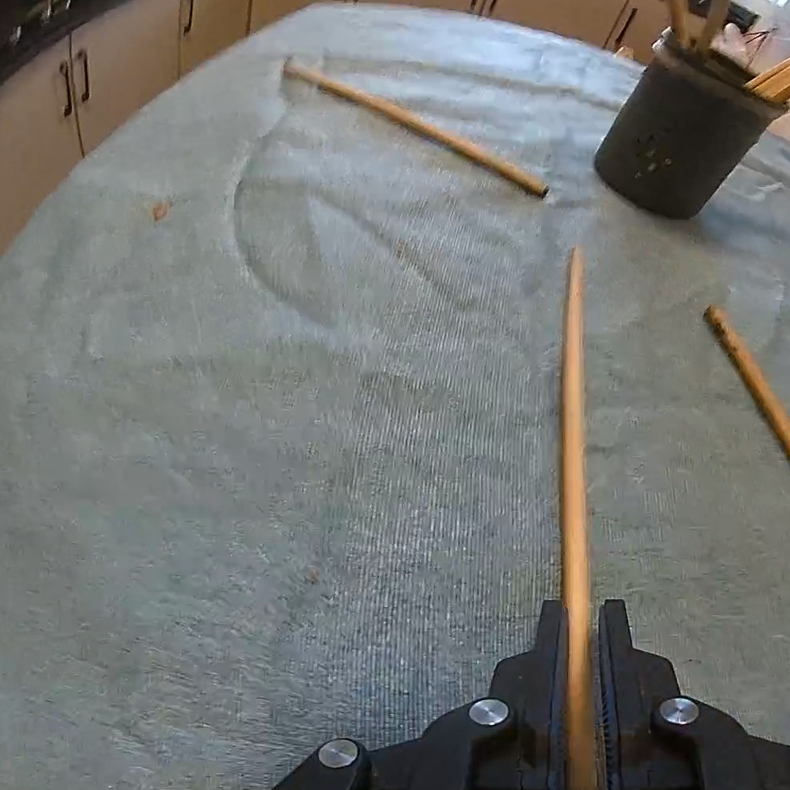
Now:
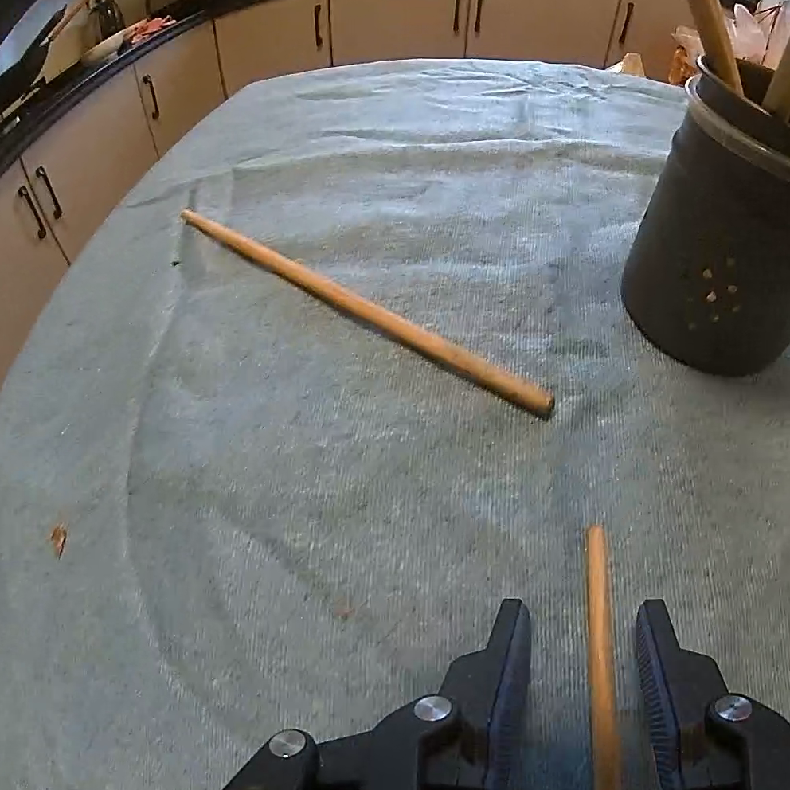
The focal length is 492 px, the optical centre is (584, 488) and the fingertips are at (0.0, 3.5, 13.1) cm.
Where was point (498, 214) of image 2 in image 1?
[518, 112]
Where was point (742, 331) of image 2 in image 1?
[670, 188]
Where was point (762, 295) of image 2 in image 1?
[685, 166]
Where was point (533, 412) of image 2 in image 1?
[533, 192]
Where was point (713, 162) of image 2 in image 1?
[663, 82]
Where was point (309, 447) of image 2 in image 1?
[390, 181]
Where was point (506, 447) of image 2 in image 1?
[514, 204]
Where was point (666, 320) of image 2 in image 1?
[622, 173]
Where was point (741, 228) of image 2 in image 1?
[674, 117]
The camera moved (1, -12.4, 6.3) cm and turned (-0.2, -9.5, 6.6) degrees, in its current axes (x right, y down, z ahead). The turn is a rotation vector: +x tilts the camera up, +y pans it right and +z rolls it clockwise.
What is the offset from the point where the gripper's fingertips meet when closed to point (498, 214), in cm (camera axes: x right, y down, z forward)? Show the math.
Match in image 1: (518, 112)
Lens distortion: too large to triangulate
Estimated depth ~ 19.9 cm
Right of the camera ~ -4.0 cm
Down from the camera ~ -12.7 cm
From the fingertips = (right, down, depth) - fingertips = (-4.0, -12.7, 19.9) - (0.0, 3.5, 13.1) = (-4.0, -16.2, 6.8) cm
Between the fingers? no
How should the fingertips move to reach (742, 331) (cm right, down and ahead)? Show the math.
Match in image 1: (670, 188)
Lens distortion: too large to triangulate
Estimated depth ~ 15.9 cm
Right of the camera ~ 5.5 cm
Down from the camera ~ -5.5 cm
From the fingertips = (right, down, depth) - fingertips = (5.5, -5.5, 15.9) - (0.0, 3.5, 13.1) = (5.5, -9.0, 2.8) cm
Between the fingers? no
